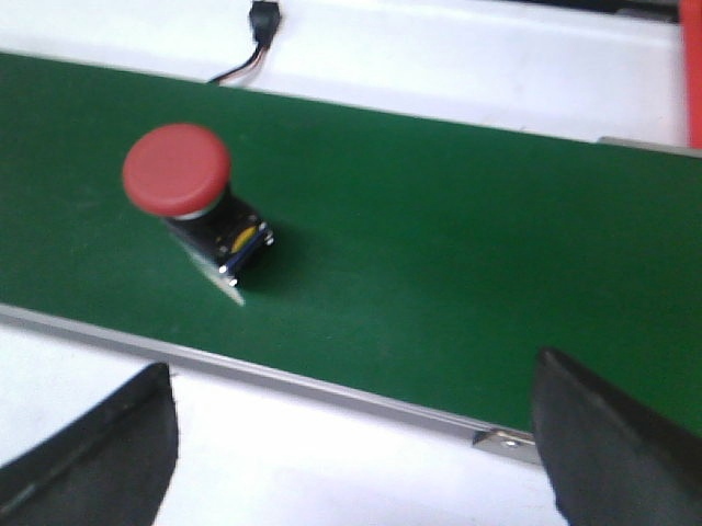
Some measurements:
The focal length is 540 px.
**From the wrist camera's point of view, how high or low is the red button at pixel (177, 167) relative to the gripper's aim in mm?**
33 mm up

**quick check: the red button at pixel (177, 167) left or right of the tool tip**
Left

**How far forward along the tool axis does the red button at pixel (177, 167) sit relative to the gripper's fingertips in mm?**
82 mm

